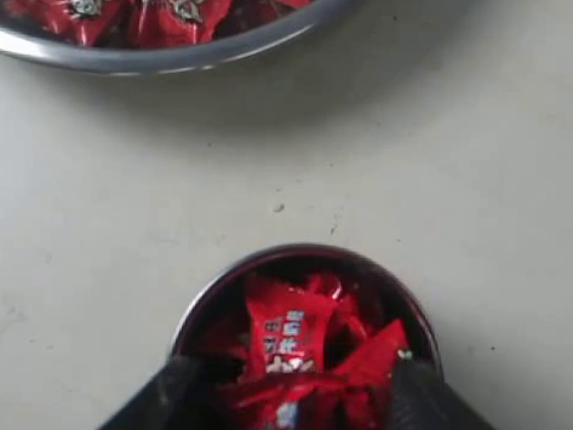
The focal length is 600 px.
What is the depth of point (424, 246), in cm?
22.3
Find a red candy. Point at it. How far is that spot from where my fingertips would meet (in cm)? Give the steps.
Where the fingertips would meet: at (299, 398), depth ~ 12.0 cm
Red candy: at (178, 12), depth ~ 20.6 cm
Forward = object depth - fingertip depth = 20.6 - 12.0 = 8.6 cm
Right of the fingertips ~ -4.2 cm
Down from the fingertips ~ -11.0 cm
Distance = sqrt(forward**2 + right**2 + down**2) = sqrt(8.6**2 + (-4.2)**2 + (-11.0)**2) = 14.6 cm
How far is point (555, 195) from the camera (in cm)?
22.6
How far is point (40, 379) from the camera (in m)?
0.216
